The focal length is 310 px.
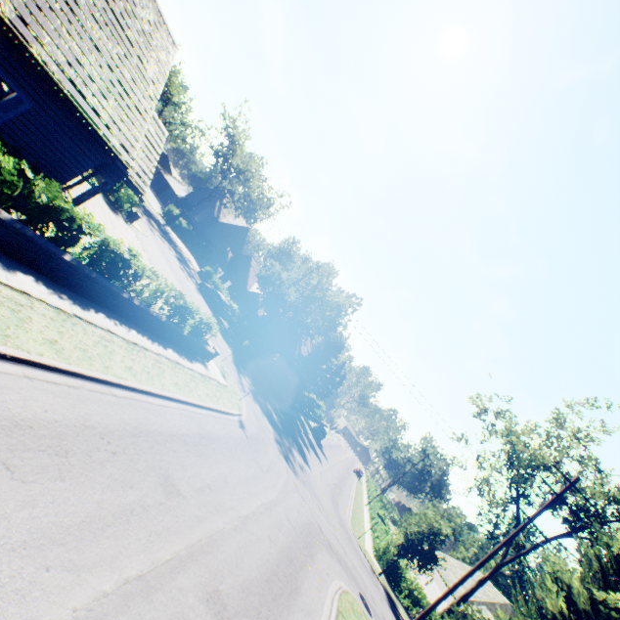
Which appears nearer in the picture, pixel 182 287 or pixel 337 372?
pixel 182 287

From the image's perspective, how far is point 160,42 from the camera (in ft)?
39.9

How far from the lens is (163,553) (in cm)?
630

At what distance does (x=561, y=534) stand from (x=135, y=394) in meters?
33.4

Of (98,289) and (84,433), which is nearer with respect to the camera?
(84,433)

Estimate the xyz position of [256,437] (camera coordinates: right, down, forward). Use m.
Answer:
(-2.99, 7.10, 17.37)

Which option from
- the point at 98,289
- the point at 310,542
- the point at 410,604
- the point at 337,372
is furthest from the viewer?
the point at 337,372

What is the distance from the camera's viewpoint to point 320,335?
43.4 metres

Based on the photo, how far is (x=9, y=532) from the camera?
4.15 m

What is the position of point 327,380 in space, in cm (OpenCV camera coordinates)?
(229, 976, 4301)

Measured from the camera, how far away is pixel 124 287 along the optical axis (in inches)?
442

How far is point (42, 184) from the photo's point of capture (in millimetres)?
7792

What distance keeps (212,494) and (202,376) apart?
6.86 m

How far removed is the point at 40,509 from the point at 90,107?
10.2m

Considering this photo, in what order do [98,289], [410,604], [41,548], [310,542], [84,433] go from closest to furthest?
1. [41,548]
2. [84,433]
3. [98,289]
4. [310,542]
5. [410,604]

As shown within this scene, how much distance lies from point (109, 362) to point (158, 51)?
11.9m

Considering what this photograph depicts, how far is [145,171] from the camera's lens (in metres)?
11.8

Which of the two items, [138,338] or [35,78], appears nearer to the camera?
[35,78]

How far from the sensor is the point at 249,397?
72.9 feet

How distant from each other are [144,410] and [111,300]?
417 centimetres

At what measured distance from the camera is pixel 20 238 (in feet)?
25.2

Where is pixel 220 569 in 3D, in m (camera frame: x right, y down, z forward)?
(-2.17, 6.28, 7.55)

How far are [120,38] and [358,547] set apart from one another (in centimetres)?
3100
